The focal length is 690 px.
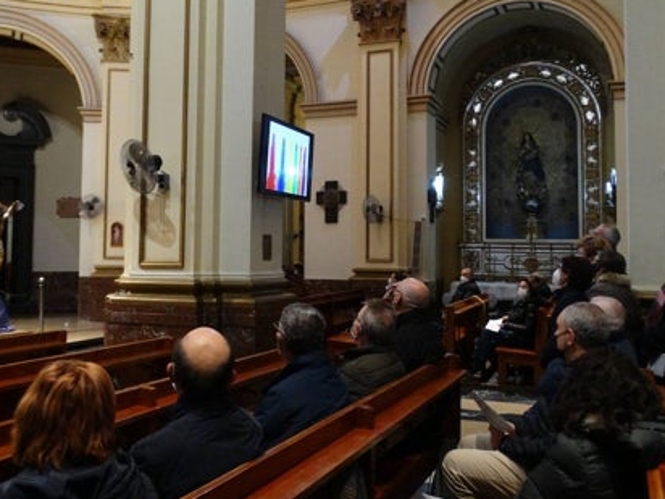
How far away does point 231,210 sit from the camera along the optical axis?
18.0 feet

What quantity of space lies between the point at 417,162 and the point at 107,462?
946 centimetres

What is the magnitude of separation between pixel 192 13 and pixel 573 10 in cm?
647

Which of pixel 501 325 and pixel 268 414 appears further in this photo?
pixel 501 325

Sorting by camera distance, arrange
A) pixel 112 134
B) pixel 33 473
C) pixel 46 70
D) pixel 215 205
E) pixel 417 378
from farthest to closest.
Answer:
pixel 46 70 > pixel 112 134 > pixel 215 205 > pixel 417 378 > pixel 33 473

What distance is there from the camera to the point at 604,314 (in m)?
2.85

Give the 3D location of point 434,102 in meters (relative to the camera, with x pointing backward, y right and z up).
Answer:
(-11.00, 1.59, 2.29)

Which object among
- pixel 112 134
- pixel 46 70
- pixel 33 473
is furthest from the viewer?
pixel 46 70

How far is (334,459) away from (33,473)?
0.99 metres

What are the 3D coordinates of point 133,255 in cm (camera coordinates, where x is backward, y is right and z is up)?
(-568, -166, -5)

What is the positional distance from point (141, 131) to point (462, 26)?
21.2ft

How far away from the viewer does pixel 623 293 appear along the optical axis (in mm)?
4042

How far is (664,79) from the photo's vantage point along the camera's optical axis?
4.76 metres

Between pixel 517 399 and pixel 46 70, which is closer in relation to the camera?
pixel 517 399

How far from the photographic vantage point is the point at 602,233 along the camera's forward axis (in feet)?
21.6

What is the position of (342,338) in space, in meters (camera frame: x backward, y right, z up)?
(-6.20, 0.09, -0.79)

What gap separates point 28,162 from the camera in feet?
42.5

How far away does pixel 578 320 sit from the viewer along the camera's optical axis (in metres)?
2.80

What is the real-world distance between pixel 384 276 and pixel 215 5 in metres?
5.63

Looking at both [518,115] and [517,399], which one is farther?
[518,115]

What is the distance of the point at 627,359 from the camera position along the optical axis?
2176 mm

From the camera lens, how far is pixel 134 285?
5608mm

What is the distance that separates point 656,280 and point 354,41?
24.5ft
